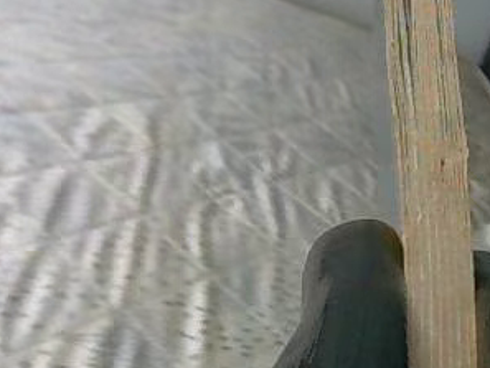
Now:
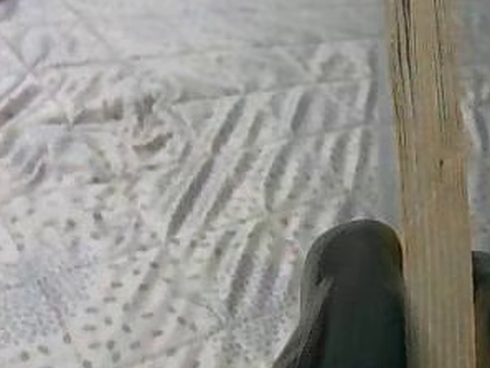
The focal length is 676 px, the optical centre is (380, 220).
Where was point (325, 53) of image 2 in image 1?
[96, 120]
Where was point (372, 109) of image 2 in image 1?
[150, 194]
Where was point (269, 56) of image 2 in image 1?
[20, 127]
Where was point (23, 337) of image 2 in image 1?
out of view
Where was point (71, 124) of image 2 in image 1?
out of view
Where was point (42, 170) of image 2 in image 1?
out of view
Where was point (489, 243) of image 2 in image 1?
hidden
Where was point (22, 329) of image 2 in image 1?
out of view
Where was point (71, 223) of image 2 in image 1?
out of view
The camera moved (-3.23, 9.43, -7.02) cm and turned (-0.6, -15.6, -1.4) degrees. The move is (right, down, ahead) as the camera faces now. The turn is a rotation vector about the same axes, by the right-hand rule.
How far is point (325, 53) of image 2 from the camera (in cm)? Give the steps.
Match in image 1: (96, 120)
Lens distortion: small
With the camera's turn undone = (96, 120) rotated by (0.6, 15.6, 1.4) degrees = (297, 116)
Disparity in y = 116 - 53 = 63 px
Pixels from centre = 116 - 220 = -104 px
Depth = (focal length · move down - pixels from centre · move ahead) / disparity = (676 · 9.43 - (-104) · (-7.02)) / 63 = (6374.68 - 730.08) / 63 = 5644.6 / 63 = 89.6 cm
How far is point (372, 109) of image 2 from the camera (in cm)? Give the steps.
Match in image 1: (150, 194)
Lens distortion: small
With the camera's turn undone = (150, 194) rotated by (0.6, 15.6, 1.4) degrees = (343, 185)
Disparity in y = 185 - 109 = 76 px
Pixels from centre = 185 - 220 = -35 px
Depth = (focal length · move down - pixels from centre · move ahead) / disparity = (676 · 9.43 - (-35) · (-7.02)) / 76 = (6374.68 - 245.7) / 76 = 6128.98 / 76 = 80.6 cm
